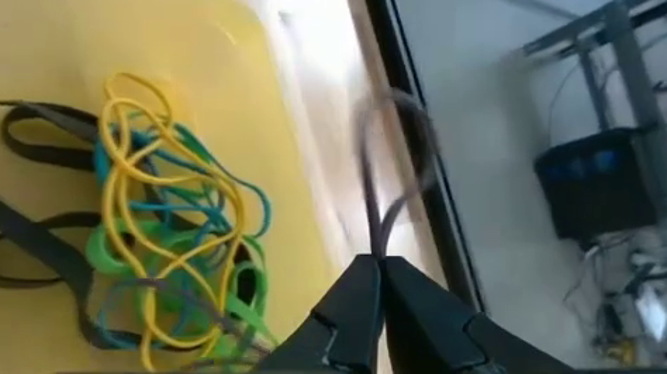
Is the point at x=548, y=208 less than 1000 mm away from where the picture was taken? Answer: No
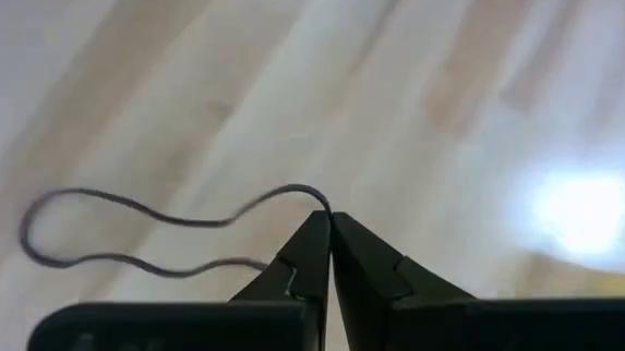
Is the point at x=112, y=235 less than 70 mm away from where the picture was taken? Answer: No
